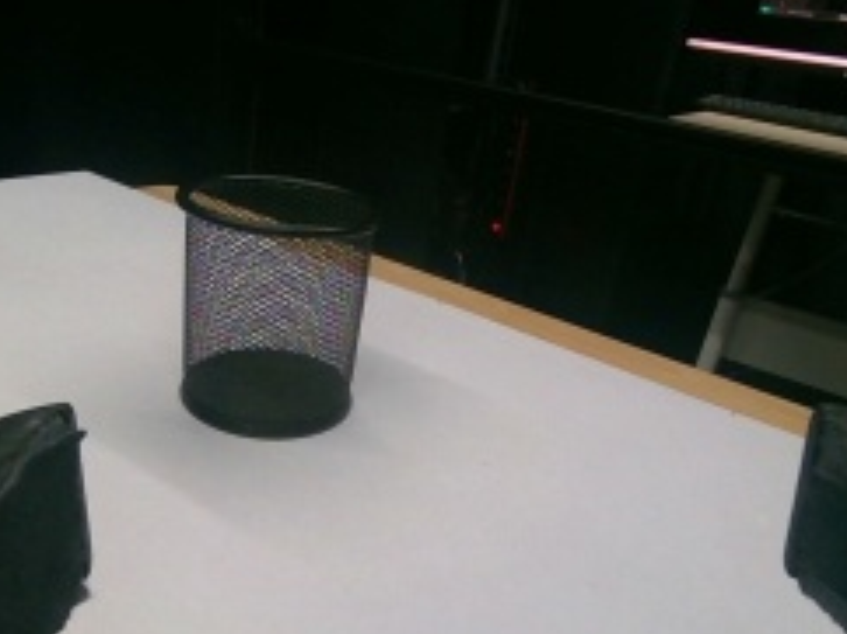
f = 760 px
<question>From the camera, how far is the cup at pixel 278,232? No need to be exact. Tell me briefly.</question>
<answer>From the lens, the cup at pixel 278,232 is about 30 cm away.</answer>
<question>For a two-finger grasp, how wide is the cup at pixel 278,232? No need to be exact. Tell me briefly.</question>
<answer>In reality, the cup at pixel 278,232 is 8 cm wide.</answer>
